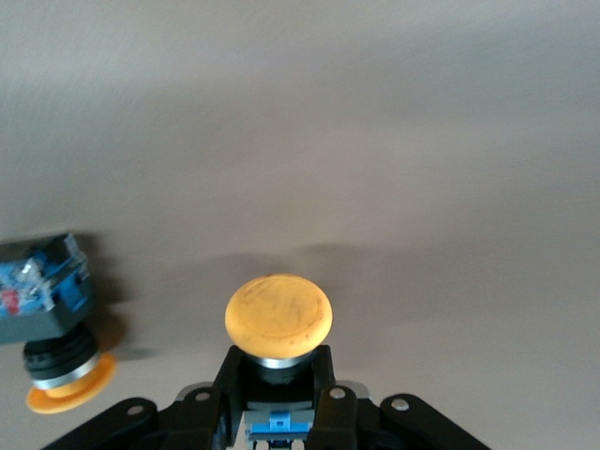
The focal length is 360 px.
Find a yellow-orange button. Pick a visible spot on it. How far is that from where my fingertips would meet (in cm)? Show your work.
Where the fingertips would meet: at (280, 366), depth ≈ 16.4 cm
Yellow-orange button: at (278, 323), depth ≈ 13.3 cm
Ahead = object depth − fingertip depth = 13.3 − 16.4 = -3.1 cm
Right of the fingertips ≈ 0.2 cm
Down from the fingertips ≈ -2.8 cm
Distance = √(ahead² + right² + down²) = √((-3.1)² + 0.2² + (-2.8)²) = 4.2 cm
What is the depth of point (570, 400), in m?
0.23
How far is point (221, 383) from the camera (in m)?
0.13
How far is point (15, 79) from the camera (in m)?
0.14
